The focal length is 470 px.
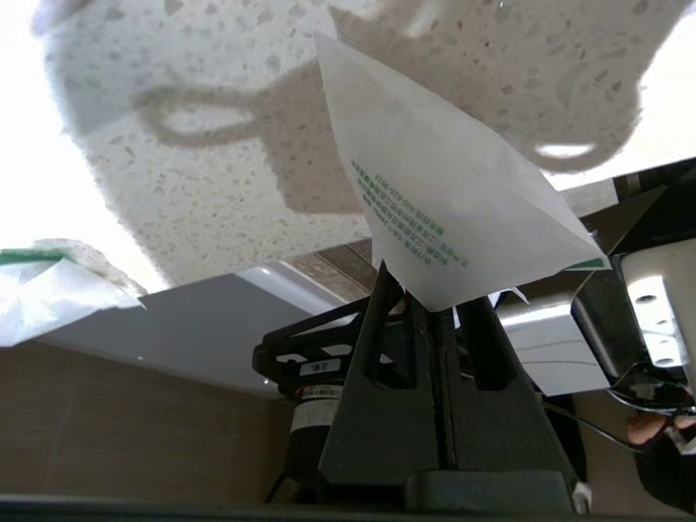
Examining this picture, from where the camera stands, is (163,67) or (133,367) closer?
(163,67)

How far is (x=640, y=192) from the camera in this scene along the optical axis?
0.283m

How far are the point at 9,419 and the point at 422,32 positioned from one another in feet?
4.570

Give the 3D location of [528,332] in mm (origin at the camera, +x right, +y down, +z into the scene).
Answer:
(114, 45, 291)

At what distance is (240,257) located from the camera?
0.207 m

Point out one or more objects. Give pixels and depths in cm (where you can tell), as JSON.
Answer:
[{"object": "white sachet", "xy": [427, 196]}, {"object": "speckled counter", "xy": [209, 189], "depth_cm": 16.1}]

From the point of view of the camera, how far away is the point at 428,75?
0.376 feet

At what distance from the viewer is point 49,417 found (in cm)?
122.4

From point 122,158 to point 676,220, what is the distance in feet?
0.889

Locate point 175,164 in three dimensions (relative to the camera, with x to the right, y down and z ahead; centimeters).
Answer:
(-5.3, -3.0, 15.0)

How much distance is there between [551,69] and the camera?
0.110m

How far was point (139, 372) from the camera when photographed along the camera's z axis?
1.425 meters

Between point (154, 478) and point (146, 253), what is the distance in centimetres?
145.6

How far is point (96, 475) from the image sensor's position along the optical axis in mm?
1290

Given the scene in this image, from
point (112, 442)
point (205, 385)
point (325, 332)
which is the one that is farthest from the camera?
point (205, 385)

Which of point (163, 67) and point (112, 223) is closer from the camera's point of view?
point (163, 67)

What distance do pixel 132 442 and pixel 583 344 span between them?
140.6cm

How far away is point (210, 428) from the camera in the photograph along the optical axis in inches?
63.13
